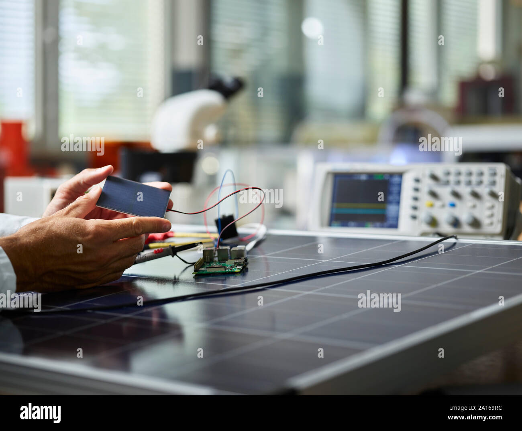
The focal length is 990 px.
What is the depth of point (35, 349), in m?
0.97
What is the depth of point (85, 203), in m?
1.22
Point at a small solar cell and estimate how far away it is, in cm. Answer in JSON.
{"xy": [133, 198], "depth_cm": 125.7}
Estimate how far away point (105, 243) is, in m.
1.17
